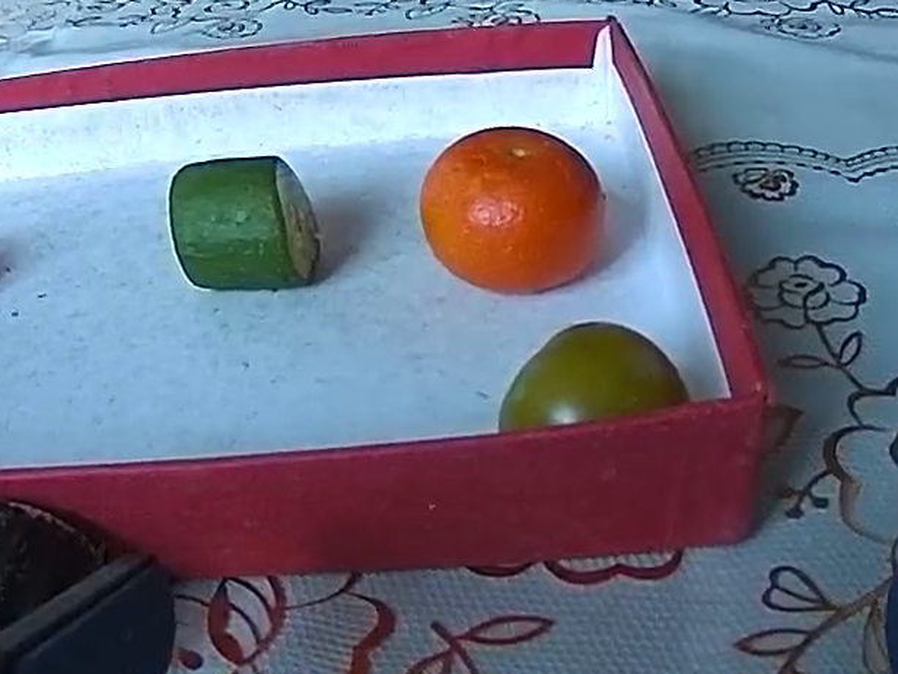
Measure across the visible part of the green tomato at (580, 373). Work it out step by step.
True size ~ 2.9 cm
Opposite edges: (511, 383), (673, 362)
Size in pixels = sqrt((673 - 511)**2 + (383 - 362)**2) = 163 px
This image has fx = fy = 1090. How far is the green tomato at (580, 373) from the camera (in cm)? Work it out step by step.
Depth = focal length * true size / size in pixels = 1090 * 2.9 / 163 = 19.4 cm
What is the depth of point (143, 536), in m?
0.179
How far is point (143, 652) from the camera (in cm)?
11.0
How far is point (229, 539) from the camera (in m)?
0.180
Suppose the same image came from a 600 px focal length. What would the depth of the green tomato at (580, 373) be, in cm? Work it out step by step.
Depth = focal length * true size / size in pixels = 600 * 2.9 / 163 = 10.7 cm
